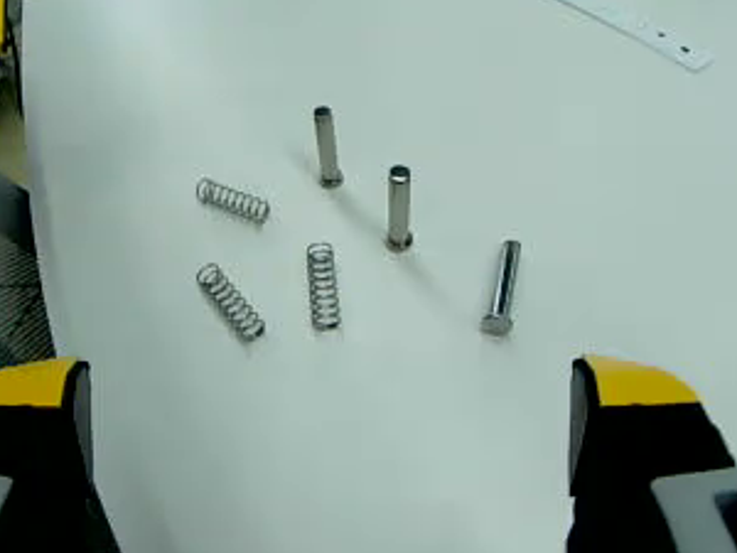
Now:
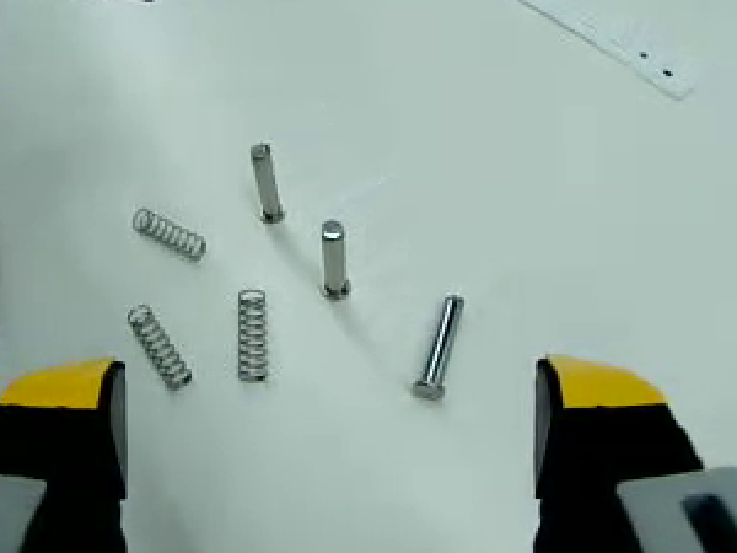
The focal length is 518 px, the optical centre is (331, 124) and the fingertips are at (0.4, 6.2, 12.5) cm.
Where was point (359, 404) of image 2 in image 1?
[429, 344]
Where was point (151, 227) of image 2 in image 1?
[213, 195]
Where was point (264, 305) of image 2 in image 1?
[332, 258]
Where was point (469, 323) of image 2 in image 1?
[526, 264]
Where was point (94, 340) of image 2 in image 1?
[161, 302]
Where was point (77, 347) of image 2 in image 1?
[143, 311]
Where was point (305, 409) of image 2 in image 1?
[377, 353]
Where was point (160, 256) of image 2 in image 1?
[224, 222]
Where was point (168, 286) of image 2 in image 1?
[234, 248]
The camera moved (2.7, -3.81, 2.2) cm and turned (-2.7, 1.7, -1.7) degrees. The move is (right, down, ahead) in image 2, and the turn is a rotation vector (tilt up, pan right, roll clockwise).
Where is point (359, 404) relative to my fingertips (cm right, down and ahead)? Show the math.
In image 1: (429, 344)
Lens distortion: too large to triangulate
Depth ≈ 23.8 cm
Right of the camera ≈ 1.4 cm
Down from the camera ≈ 14.4 cm
From the fingertips = (right, down, depth) − fingertips = (1.4, 14.4, 23.8) − (0.4, 6.2, 12.5) = (1.0, 8.2, 11.3) cm
Would closing now pinch that exact spot? no
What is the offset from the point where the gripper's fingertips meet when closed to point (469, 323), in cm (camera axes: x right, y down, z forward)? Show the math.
In image 1: (526, 264)
Lens distortion: significant, but it mostly cancels in the depth
With the camera's turn undone = (526, 264) rotated by (2.7, -1.7, 1.7) degrees = (503, 242)
Disparity in y = 242 − 323 = -81 px
Pixels from centre = 242 − 124 = 118 px
Depth = (focal length × move down − pixels from centre × move ahead) / disparity = (518 × (-3.81) − 118 × 2.2) / (-81) = (-1973.58 − 259.6) / (-81) = -2233.18 / (-81) = 27.6 cm
Right of the camera ≈ 7.9 cm
Down from the camera ≈ 11.4 cm
From the fingertips = (right, down, depth) − fingertips = (7.9, 11.4, 27.6) − (0.4, 6.2, 12.5) = (7.5, 5.2, 15.1) cm
Would closing now pinch that exact spot? no
